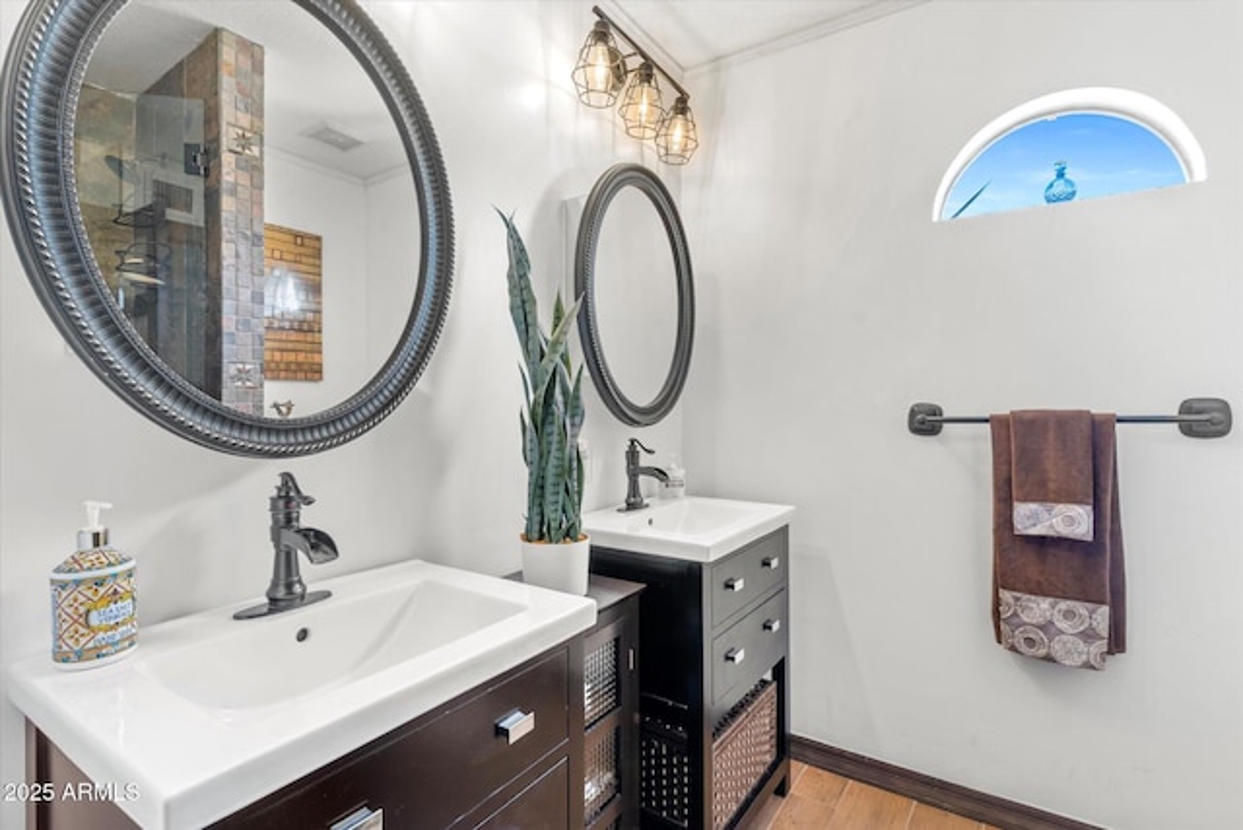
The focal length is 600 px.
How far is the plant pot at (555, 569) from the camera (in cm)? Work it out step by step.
Edge pixels: (521, 565), (589, 565)
Actual span: about 14.2 cm
Span in pixels = 589 - 521 = 68 px
Depth = focal length * actual span / span in pixels = 600 * 14.2 / 68 = 125.3 cm
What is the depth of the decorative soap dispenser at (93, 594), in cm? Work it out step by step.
Edge pixels: (89, 501), (92, 665)
Actual span: about 21.0 cm
Span in pixels = sqrt((92 - 89)^2 + (665 - 501)^2) = 164 px
Depth = focal length * actual span / span in pixels = 600 * 21.0 / 164 = 76.8 cm
